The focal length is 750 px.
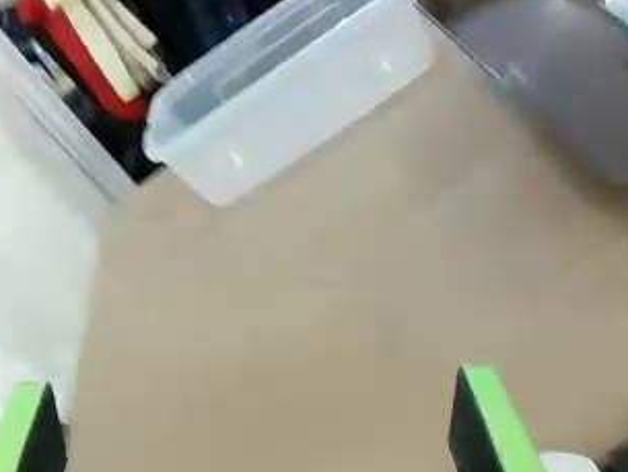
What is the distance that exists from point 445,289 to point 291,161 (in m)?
0.319

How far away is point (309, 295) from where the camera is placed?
23.31 inches

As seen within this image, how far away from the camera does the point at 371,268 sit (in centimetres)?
57.2

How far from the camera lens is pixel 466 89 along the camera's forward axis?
2.261 feet

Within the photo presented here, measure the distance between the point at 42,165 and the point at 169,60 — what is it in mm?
468

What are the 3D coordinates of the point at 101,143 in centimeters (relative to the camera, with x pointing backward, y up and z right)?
(-239.7, 30.6, -70.8)

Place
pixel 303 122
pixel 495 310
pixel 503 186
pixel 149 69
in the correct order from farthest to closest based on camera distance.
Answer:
pixel 149 69, pixel 303 122, pixel 503 186, pixel 495 310

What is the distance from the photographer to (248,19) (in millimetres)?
1871

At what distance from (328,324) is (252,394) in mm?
77

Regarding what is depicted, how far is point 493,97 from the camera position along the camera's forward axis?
25.57 inches

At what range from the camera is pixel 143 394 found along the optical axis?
0.624 meters

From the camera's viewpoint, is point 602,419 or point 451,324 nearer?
point 602,419

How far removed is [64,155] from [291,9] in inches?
57.27

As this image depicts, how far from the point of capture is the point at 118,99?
2062mm

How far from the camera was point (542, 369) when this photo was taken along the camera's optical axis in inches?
15.87

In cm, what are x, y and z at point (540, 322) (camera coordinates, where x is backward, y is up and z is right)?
(-43.0, -5.3, 13.6)

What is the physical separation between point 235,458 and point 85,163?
186.7 centimetres

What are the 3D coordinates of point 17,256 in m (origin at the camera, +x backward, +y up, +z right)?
(-2.007, -0.068, -0.844)

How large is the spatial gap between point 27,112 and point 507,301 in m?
1.904

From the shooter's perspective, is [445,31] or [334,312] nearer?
[334,312]

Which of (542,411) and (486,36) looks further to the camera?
(486,36)

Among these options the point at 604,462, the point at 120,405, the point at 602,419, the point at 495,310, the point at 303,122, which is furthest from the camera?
the point at 303,122

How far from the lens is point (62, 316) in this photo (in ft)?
6.955
